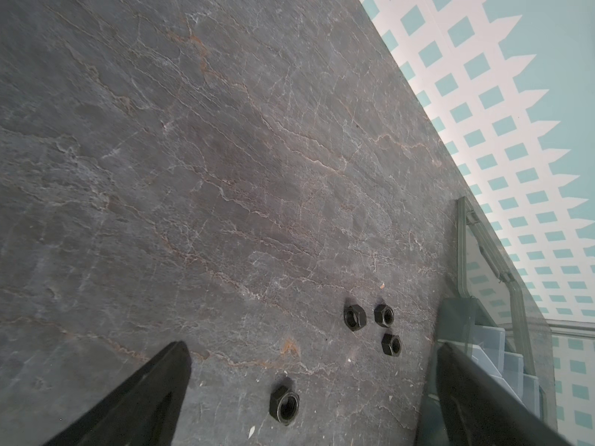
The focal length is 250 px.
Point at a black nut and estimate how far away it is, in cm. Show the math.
Location: (283, 398)
Endpoints: (271, 395), (297, 414)
Span in the image = sqrt((297 - 271)^2 + (414 - 395)^2) = 32 px
Actual span ≈ 2.6 cm
Distance from the camera = focal length * actual span / span in the image = 250 * 2.6 / 32 = 20.3 cm
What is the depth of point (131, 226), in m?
0.16
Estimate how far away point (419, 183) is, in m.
0.41
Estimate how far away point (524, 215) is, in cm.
56.8
